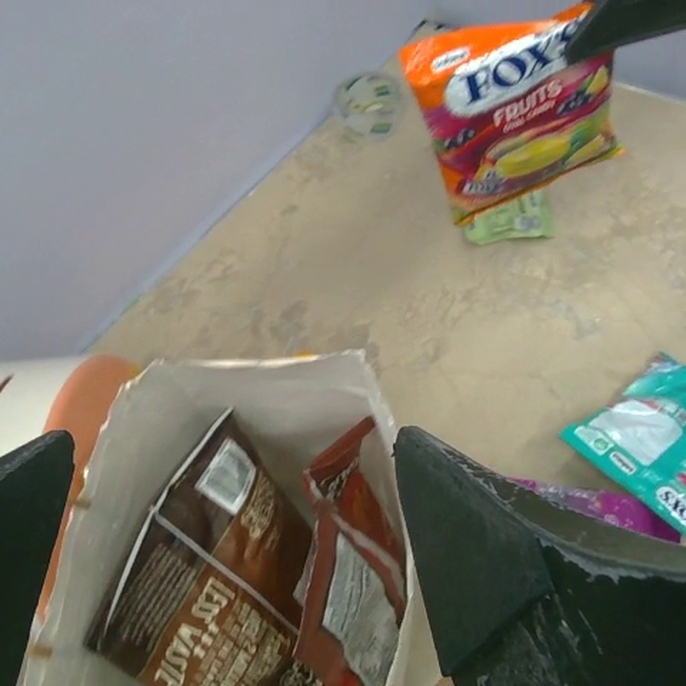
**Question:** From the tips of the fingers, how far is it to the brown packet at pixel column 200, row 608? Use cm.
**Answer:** 24.0cm

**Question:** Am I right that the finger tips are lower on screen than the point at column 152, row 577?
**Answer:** no

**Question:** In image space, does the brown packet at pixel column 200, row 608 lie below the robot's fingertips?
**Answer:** yes

